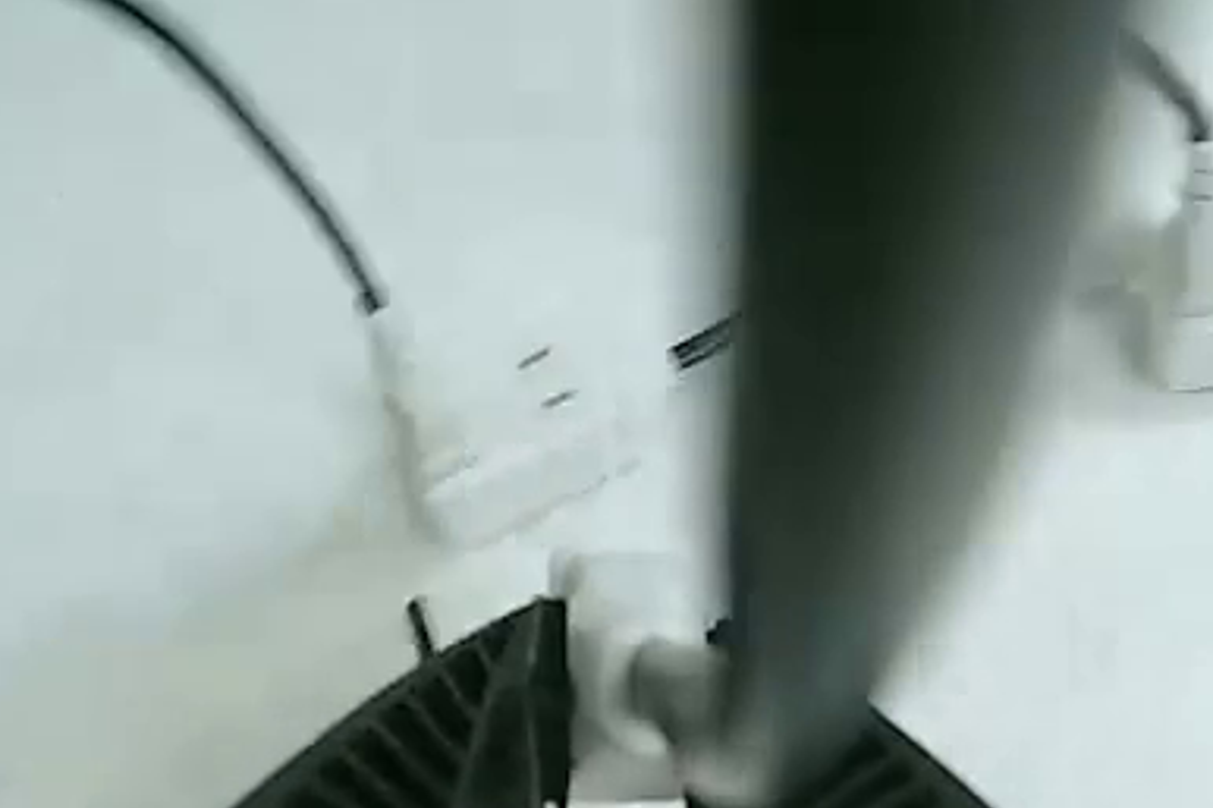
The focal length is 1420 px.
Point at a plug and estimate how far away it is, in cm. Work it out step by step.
Pixel: (510, 435)
Edges: (390, 420), (631, 467)
Apparent span = sqrt((631 - 390)^2 + (467 - 420)^2) = 246 px
Actual span: about 5.1 cm
Depth = focal length * actual span / apparent span = 1420 * 5.1 / 246 = 29.4 cm
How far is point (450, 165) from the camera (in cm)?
34.2
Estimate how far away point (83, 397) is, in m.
0.320
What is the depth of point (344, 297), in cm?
32.3
